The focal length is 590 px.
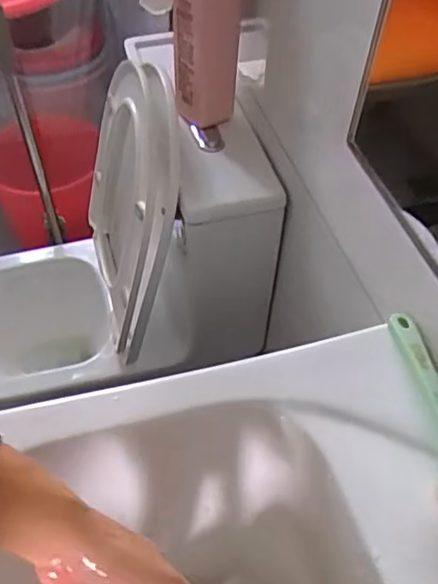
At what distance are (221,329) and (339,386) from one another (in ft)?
2.16

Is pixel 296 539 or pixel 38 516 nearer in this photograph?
pixel 38 516

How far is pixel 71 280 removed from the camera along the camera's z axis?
124.9 centimetres

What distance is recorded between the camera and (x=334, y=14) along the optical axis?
1.13m

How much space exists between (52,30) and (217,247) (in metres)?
0.88

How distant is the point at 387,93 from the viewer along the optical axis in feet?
5.47

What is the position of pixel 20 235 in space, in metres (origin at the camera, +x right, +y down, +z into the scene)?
(-0.510, -0.145, 1.490)

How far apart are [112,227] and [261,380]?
0.70 meters

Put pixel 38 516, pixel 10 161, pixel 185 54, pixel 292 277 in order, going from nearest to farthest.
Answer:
pixel 38 516 → pixel 185 54 → pixel 292 277 → pixel 10 161

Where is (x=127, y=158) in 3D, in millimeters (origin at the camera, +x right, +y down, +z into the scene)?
(-161, -233, 1035)

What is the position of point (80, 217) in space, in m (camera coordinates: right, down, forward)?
(-0.365, -0.195, 1.539)

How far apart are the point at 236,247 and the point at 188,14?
1.370ft

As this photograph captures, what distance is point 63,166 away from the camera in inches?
57.45

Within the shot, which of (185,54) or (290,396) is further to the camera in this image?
(185,54)

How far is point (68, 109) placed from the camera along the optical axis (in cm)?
168.3

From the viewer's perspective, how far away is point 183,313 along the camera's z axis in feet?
3.96

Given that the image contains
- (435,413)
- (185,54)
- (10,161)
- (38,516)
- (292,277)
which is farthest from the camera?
(10,161)

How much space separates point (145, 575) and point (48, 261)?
3.095ft

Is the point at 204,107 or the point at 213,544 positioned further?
the point at 204,107

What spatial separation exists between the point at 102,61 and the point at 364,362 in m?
1.33

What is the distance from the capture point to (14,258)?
1.23 meters

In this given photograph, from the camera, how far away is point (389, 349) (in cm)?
55.4

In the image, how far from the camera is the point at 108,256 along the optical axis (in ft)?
3.99
